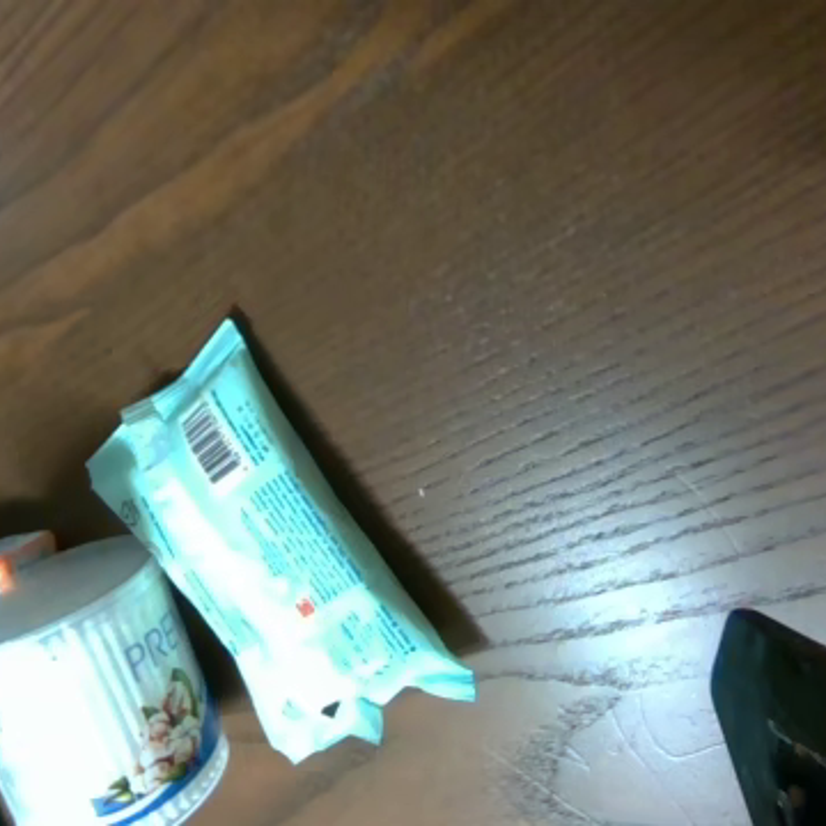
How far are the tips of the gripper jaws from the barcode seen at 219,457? 0.142m
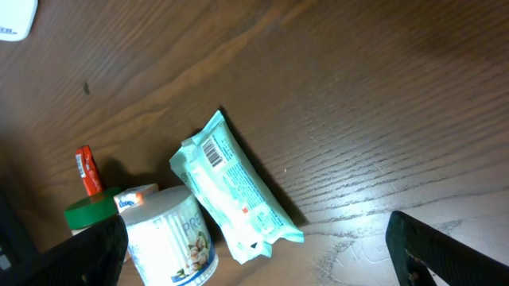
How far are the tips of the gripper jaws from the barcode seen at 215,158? 0.142m
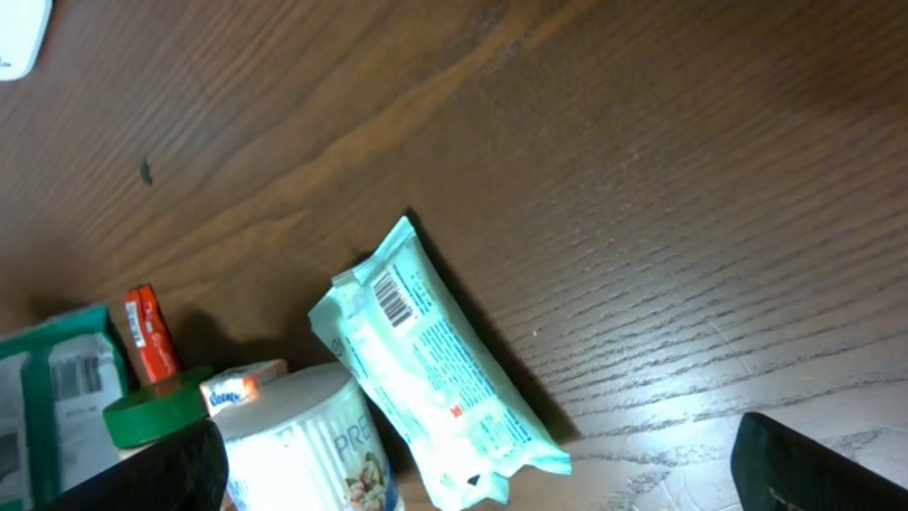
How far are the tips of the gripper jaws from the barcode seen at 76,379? 0.412m
